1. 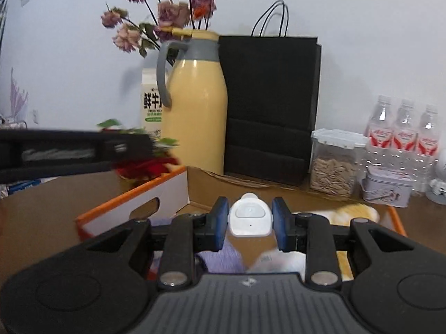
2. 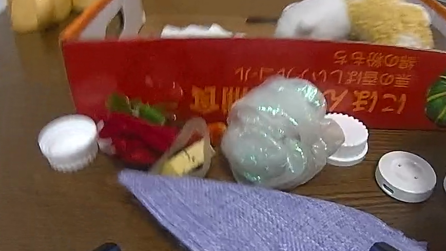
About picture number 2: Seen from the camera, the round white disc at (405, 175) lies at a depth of 0.224 m.
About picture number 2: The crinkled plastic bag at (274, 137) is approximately 0.060 m in width.
